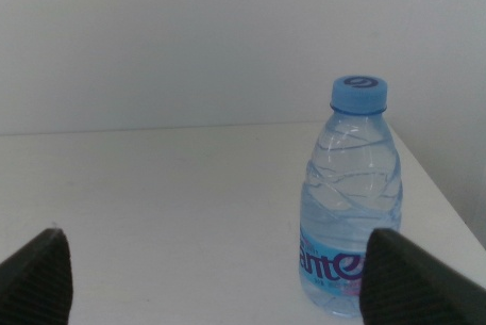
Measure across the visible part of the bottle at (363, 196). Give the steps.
True size ≈ 6.1 cm
Edge pixels: (301, 194), (401, 198)
Size in the image = √((401 - 301)² + (198 - 194)²) = 100 px
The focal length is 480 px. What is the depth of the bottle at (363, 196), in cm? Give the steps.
Distance = focal length · true size / size in the image = 480 · 6.1 / 100 = 29.3 cm
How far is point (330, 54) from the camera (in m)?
0.602
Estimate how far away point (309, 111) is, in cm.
63.7
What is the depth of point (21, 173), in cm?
53.6
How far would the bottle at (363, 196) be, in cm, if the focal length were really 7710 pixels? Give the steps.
Distance = focal length · true size / size in the image = 7710 · 6.1 / 100 = 470.3 cm
